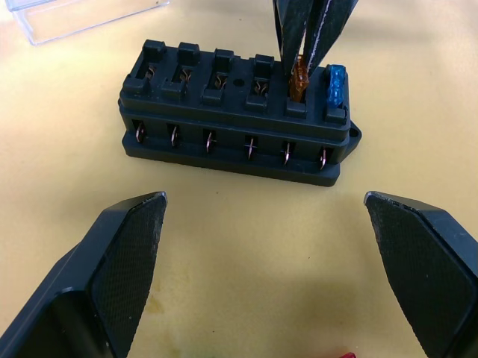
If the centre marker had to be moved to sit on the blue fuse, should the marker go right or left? Right.
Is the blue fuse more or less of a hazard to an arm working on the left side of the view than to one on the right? Less.
